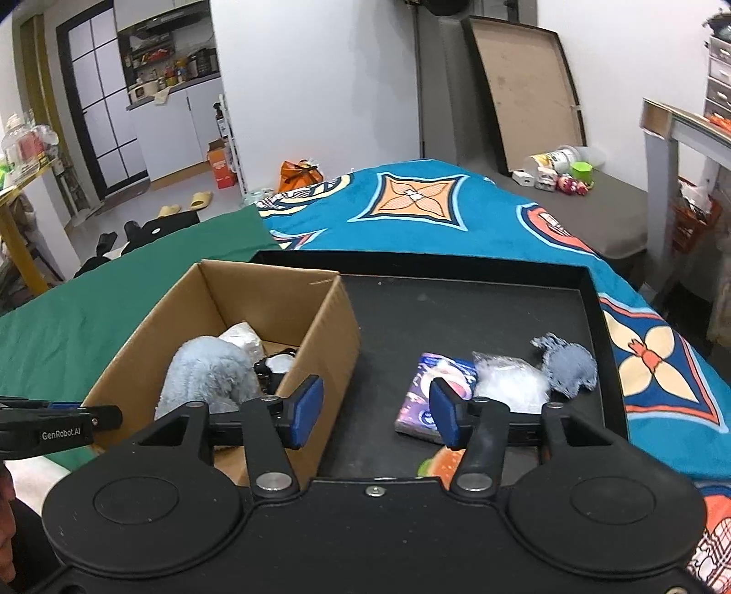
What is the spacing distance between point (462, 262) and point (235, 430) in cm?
32.7

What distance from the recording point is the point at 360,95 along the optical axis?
139.7 cm

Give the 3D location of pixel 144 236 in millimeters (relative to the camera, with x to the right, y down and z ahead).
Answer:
(-908, -253, 1101)

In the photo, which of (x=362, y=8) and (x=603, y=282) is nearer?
(x=603, y=282)

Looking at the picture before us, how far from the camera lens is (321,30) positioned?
112.8cm

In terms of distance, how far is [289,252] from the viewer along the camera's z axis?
1.374ft

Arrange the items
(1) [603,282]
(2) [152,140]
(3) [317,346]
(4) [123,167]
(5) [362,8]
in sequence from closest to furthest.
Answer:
(3) [317,346] → (1) [603,282] → (5) [362,8] → (2) [152,140] → (4) [123,167]

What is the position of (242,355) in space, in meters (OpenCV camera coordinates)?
(-0.105, 0.043, 0.253)

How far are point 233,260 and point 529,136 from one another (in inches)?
28.34

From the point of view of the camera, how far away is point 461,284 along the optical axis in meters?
0.379

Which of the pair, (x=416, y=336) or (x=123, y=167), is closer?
(x=416, y=336)

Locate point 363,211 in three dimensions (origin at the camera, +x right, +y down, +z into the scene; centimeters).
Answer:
(-2.0, -14.9, 55.5)

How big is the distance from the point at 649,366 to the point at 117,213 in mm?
3062

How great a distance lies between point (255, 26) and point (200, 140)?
1.445m

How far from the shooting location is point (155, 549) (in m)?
0.033

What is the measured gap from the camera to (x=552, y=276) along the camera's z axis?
35.0 cm

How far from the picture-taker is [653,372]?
10.11 inches

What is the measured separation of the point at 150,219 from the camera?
6.051 feet

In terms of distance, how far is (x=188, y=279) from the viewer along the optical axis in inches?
11.18

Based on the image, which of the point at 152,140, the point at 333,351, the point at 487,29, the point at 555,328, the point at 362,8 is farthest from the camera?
the point at 152,140

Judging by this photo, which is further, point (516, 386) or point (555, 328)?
point (555, 328)

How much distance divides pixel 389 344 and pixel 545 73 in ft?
2.898

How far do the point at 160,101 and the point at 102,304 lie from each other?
2.299 meters
